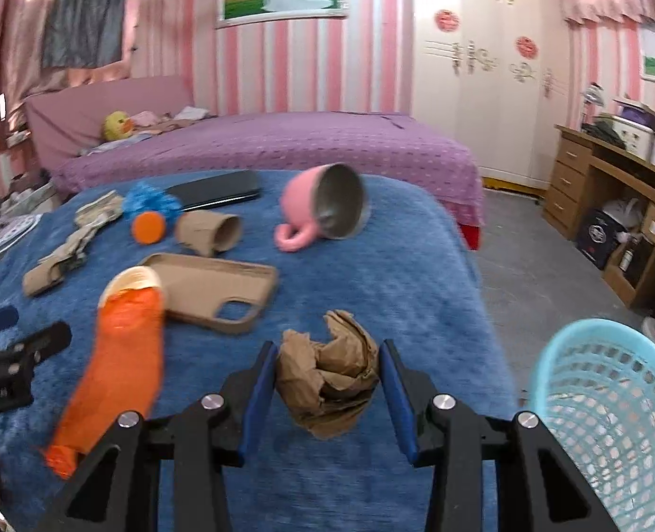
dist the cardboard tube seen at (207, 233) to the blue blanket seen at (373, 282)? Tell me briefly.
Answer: About 16.0 centimetres apart.
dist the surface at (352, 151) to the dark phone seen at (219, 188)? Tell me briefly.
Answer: About 64.9 centimetres apart.
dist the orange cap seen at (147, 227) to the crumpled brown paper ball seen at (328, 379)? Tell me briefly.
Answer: About 29.9 centimetres apart.
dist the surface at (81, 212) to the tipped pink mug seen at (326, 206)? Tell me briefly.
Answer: About 42.5 centimetres apart.
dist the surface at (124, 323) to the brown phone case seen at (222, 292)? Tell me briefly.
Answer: About 8.7 centimetres apart.
